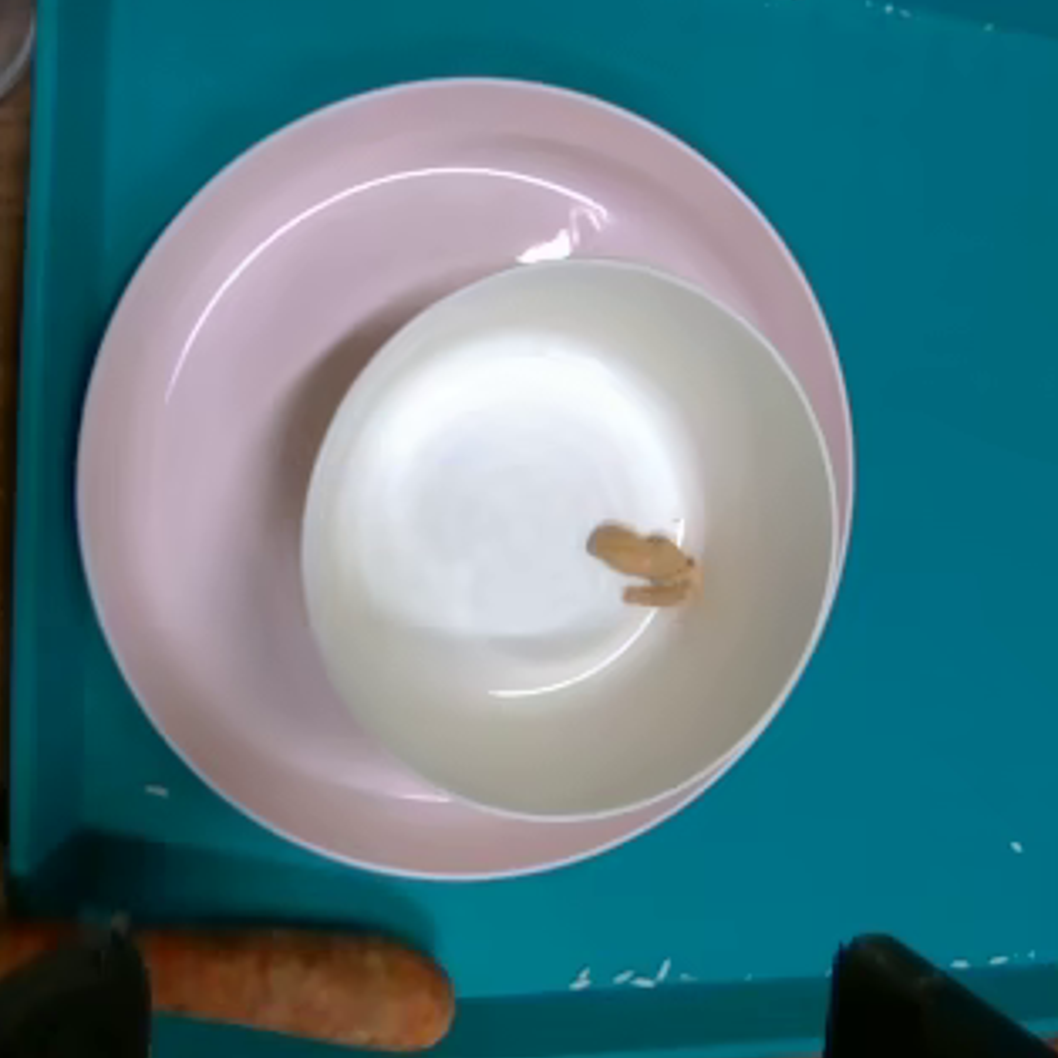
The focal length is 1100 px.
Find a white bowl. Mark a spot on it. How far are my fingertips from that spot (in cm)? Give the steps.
Where the fingertips would meet: pixel (480, 976), depth ≈ 9.5 cm
White bowl: pixel (574, 402), depth ≈ 27.0 cm
Forward = object depth − fingertip depth = 27.0 − 9.5 = 17.5 cm
Right of the fingertips ≈ 2.1 cm
Down from the fingertips ≈ -8.0 cm
Total distance = √(forward² + right² + down²) = √(17.5² + 2.1² + (-8.0)²) = 19.4 cm
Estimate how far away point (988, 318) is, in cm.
30.7
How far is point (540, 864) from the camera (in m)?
0.27
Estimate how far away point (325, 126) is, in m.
0.23
